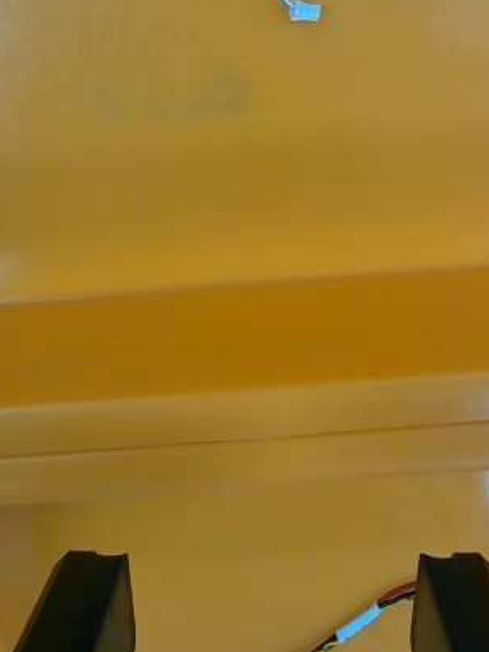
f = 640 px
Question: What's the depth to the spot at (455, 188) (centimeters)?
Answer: 20.5 centimeters

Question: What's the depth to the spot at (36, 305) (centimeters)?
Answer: 22.8 centimeters

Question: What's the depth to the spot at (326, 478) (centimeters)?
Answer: 17.8 centimeters

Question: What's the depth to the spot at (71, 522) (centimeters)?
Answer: 27.1 centimeters

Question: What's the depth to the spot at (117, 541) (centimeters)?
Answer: 27.4 centimeters

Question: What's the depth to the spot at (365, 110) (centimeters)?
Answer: 19.6 centimeters

